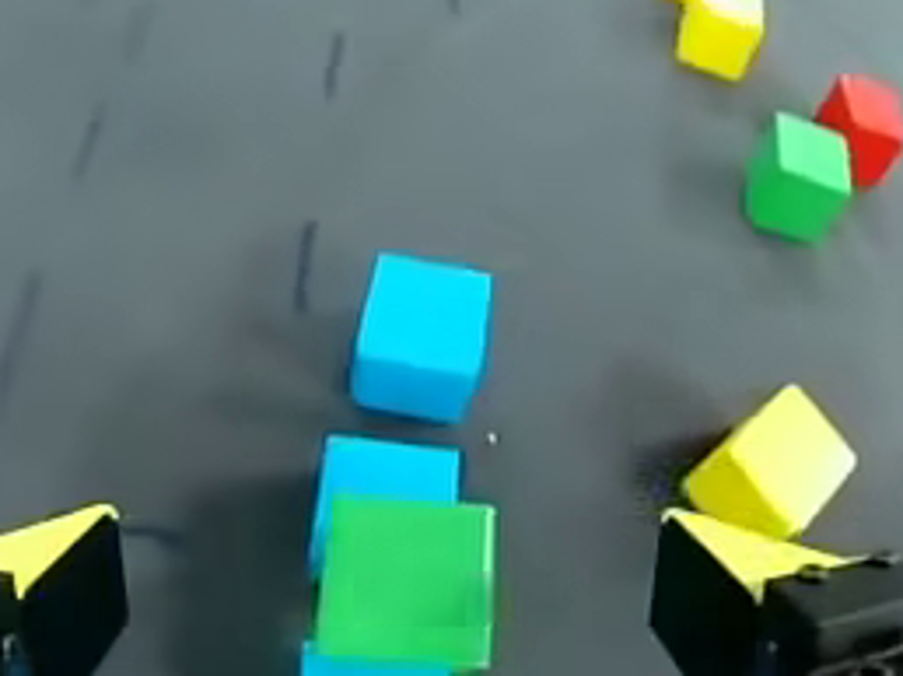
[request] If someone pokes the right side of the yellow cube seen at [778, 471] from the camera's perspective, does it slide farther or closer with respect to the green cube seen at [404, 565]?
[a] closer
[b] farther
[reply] a
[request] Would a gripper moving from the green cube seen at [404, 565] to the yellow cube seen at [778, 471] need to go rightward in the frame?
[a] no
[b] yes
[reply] b
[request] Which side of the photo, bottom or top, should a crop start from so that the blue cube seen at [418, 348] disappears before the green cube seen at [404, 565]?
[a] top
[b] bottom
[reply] a
